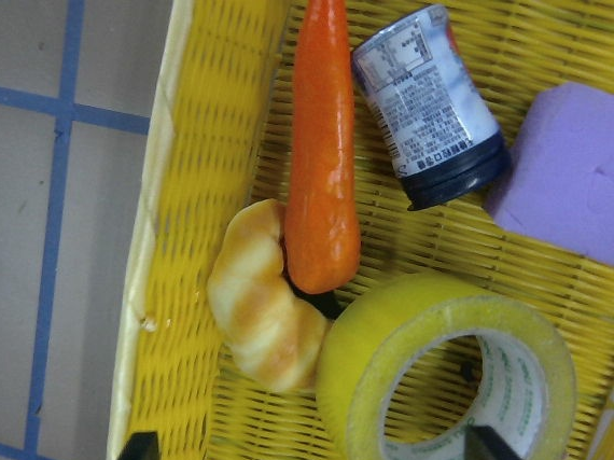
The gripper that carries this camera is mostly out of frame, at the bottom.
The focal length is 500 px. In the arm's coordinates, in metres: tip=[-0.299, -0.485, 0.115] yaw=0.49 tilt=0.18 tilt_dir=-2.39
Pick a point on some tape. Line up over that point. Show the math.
Tape: pixel (406, 317)
Going straight down, the gripper lands at: (325, 353)
Offset right in the image ≈ 0.036 m
Offset up in the image ≈ 0.024 m
Image right, in the arm's axes = (cos(yaw), sin(yaw)) = (cos(0.49), sin(0.49)) = (0.882, 0.471)
Image up, in the arm's axes = (-sin(yaw), cos(yaw)) = (-0.471, 0.882)
Move = offset right · image right + offset up · image up = 0.036 · (0.882, 0.471) + 0.024 · (-0.471, 0.882) = (0.020, 0.038) m
New position = tip + move = (-0.299, -0.485) + (0.020, 0.038) = (-0.279, -0.447) m
Distance to move = √(0.020² + 0.038²) = 0.043 m
Lined up to begin with (within 0.02 m)? 0.043 ≥ 0.02, so no
